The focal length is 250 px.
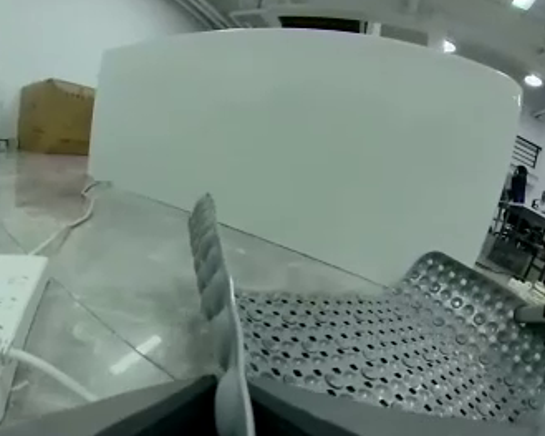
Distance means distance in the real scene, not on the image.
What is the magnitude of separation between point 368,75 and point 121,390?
0.725m

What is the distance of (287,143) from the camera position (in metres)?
0.652

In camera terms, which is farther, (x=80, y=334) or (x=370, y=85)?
(x=370, y=85)

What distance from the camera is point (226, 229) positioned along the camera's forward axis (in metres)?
0.690

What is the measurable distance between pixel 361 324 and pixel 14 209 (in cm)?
77.3

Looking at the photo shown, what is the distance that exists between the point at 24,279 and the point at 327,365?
353mm

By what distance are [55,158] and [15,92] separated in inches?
50.79

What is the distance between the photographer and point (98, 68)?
8.125 ft

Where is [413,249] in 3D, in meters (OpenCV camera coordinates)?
(0.336, 0.066, 0.577)

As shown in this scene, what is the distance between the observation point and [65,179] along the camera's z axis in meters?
0.815

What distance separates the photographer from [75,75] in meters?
2.218

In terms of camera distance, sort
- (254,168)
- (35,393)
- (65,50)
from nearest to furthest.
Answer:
(35,393) < (254,168) < (65,50)

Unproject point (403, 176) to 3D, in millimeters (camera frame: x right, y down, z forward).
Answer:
(302, -99, 572)

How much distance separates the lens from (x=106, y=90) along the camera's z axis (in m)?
0.847

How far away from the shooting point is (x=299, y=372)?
233 mm

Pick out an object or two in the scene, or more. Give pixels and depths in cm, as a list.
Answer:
- mat (409, 334): 38.4 cm

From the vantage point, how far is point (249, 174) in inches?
27.33

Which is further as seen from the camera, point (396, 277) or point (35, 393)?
point (396, 277)
